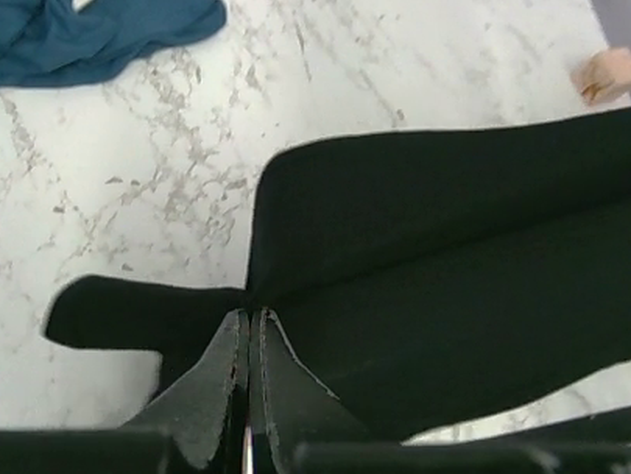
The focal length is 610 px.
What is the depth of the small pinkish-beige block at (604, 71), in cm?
85.9
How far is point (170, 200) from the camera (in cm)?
61.7
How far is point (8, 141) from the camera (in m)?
0.587
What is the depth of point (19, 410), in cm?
51.1
